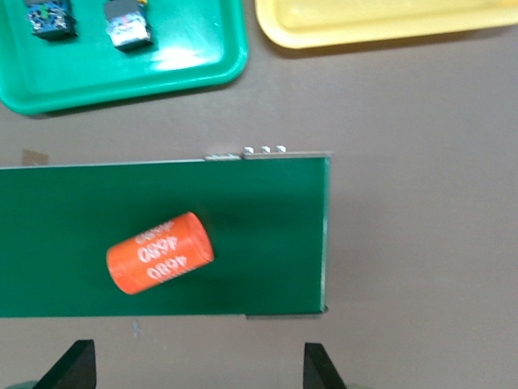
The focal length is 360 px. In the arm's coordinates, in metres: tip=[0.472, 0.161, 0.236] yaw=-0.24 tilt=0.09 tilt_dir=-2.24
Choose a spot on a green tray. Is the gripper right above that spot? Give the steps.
Green tray: at (200, 48)
Going straight down, the gripper lands at: (220, 249)
Offset right in the image ≈ -0.019 m
Offset up in the image ≈ 0.191 m
Image right, in the arm's axes = (cos(yaw), sin(yaw)) = (cos(-0.24), sin(-0.24)) = (0.971, -0.238)
Image up, in the arm's axes = (-sin(yaw), cos(yaw)) = (0.238, 0.971)
Move = offset right × image right + offset up × image up = -0.019 × (0.971, -0.238) + 0.191 × (0.238, 0.971) = (0.027, 0.190) m
Target = tip + move = (0.472, 0.161) + (0.027, 0.190) = (0.499, 0.351) m
Length of the move = √(0.027² + 0.190²) = 0.192 m
Lined up (within 0.02 m)? 0.192 ≥ 0.02, so no
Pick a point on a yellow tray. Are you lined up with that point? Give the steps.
Yellow tray: at (296, 23)
Going straight down, the gripper lands at: (220, 249)
Offset right in the image ≈ 0.076 m
Offset up in the image ≈ 0.212 m
Image right, in the arm's axes = (cos(yaw), sin(yaw)) = (cos(-0.24), sin(-0.24)) = (0.971, -0.238)
Image up, in the arm's axes = (-sin(yaw), cos(yaw)) = (0.238, 0.971)
Move = offset right × image right + offset up × image up = 0.076 × (0.971, -0.238) + 0.212 × (0.238, 0.971) = (0.124, 0.188) m
Target = tip + move = (0.472, 0.161) + (0.124, 0.188) = (0.596, 0.349) m
Length of the move = √(0.124² + 0.188²) = 0.225 m
Lined up (within 0.02 m)? 0.225 ≥ 0.02, so no
